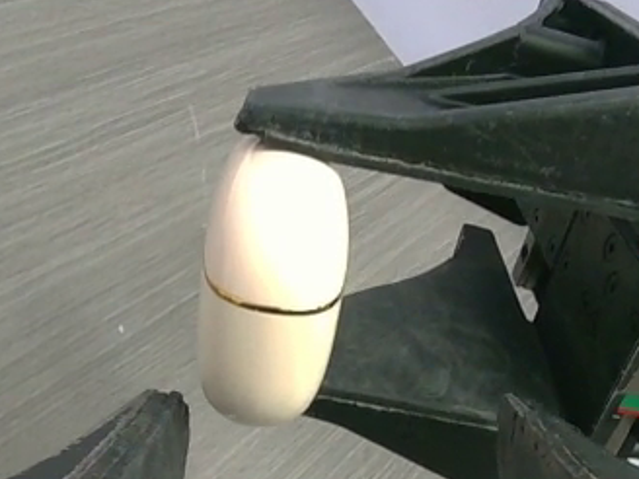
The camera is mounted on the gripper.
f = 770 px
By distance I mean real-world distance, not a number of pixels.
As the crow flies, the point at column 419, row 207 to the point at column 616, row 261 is 0.44 meters.
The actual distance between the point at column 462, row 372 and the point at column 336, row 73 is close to 0.49 meters.
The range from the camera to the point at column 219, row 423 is 0.41 meters.
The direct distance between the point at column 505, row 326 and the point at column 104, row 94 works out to 0.37 meters.
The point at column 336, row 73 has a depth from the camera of 0.63 meters.
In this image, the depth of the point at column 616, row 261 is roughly 0.16 meters.
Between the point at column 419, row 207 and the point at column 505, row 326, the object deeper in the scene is the point at column 419, row 207.
